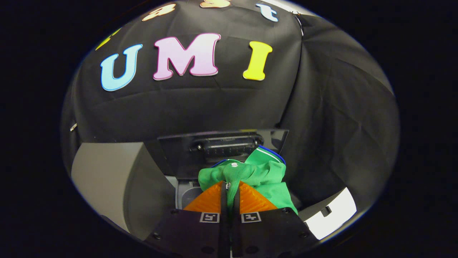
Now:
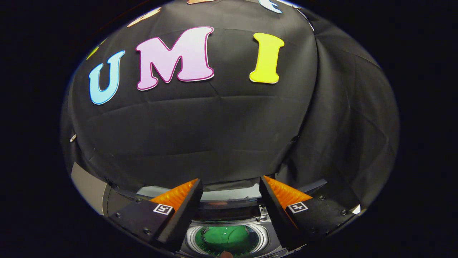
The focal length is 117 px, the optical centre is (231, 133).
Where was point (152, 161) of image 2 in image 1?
[156, 143]
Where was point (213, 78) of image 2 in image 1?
[217, 74]
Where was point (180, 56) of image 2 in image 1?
[193, 56]
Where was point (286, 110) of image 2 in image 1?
[270, 101]
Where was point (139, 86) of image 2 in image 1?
[155, 76]
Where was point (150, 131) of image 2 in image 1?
[160, 115]
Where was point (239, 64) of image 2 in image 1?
[236, 65]
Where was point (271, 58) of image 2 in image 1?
[260, 61]
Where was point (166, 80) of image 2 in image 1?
[180, 73]
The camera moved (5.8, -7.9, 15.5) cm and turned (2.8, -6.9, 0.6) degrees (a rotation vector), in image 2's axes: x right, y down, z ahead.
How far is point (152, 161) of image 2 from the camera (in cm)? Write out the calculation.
Match in image 1: (156, 143)
Lens distortion: too large to triangulate
Depth ≈ 58.7 cm
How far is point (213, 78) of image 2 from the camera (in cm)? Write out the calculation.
Match in image 1: (217, 74)
Lens distortion: too large to triangulate
Depth ≈ 42.5 cm
